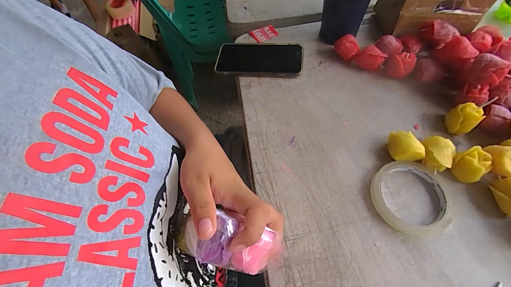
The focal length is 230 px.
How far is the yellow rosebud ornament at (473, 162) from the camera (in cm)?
29.2
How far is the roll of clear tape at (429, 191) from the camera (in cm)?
29.1
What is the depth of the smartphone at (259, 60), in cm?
42.9
